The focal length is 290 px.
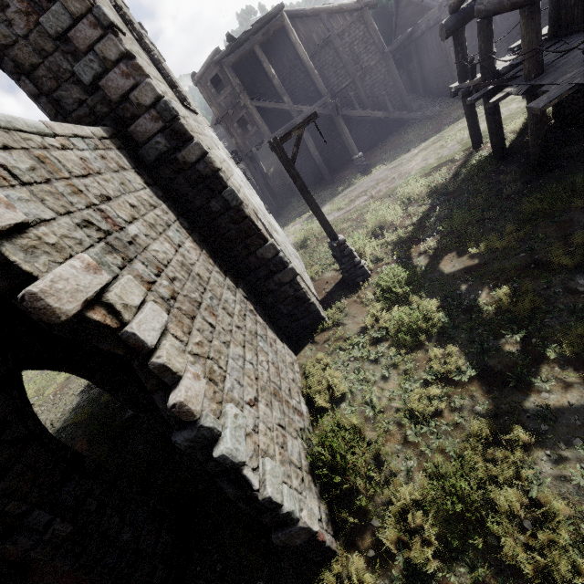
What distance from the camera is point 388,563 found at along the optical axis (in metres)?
4.25

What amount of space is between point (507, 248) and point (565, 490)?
574 cm

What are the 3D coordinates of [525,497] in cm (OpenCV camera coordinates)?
(316, 279, 396)

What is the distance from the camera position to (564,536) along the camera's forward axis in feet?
11.5

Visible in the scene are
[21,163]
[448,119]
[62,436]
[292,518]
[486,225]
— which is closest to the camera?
[21,163]

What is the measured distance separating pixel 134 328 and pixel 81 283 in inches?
26.3

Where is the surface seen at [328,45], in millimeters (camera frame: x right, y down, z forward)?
(2502, -17131, 20266)

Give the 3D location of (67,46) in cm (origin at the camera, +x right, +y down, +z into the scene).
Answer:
(-425, -465, 554)

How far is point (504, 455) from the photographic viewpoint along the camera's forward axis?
14.6 feet

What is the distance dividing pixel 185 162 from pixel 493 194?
971 centimetres

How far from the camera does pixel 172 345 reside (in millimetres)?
3529

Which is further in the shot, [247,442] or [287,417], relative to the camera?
[287,417]

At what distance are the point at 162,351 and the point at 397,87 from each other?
25.7m

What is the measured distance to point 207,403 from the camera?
370cm

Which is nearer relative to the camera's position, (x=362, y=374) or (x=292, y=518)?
(x=292, y=518)

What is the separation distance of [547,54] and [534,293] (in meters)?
7.89

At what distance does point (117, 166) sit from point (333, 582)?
7582 millimetres

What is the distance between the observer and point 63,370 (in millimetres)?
5902

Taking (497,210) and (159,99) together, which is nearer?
(159,99)

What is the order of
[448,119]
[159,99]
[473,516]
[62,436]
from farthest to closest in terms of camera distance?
1. [448,119]
2. [62,436]
3. [159,99]
4. [473,516]

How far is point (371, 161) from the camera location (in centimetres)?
2059

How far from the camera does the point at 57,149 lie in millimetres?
4000

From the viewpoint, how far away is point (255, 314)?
7.38 metres
